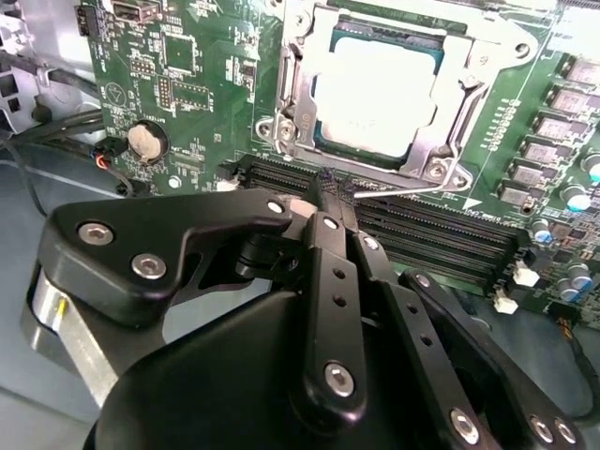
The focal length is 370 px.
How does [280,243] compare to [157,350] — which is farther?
[280,243]

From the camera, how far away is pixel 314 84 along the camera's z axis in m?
0.155

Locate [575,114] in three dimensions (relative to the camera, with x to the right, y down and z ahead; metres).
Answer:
(0.102, -0.040, 0.135)

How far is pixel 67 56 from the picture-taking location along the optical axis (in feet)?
0.682

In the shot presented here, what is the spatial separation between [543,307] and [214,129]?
19.4cm

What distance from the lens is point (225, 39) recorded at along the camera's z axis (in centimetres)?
16.2

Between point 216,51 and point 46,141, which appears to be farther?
point 46,141

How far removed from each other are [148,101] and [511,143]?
0.172 meters

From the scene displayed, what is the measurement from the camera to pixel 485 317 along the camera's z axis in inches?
7.54

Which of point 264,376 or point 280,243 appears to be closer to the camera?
point 264,376

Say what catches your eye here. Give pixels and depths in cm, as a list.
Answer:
- thin metal locking lever [403,190]: 17.6 cm
- coin battery [144,141]: 19.9 cm
- cpu cover [298,103]: 16.2 cm

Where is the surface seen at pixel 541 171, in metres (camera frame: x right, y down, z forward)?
(0.098, -0.021, 0.148)

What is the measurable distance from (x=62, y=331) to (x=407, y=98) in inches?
5.36

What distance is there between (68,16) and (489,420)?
9.82 inches

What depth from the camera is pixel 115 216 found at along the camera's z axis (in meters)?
0.079

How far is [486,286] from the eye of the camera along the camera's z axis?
0.618 ft

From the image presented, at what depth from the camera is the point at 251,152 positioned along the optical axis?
191 millimetres

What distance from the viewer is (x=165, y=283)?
70mm
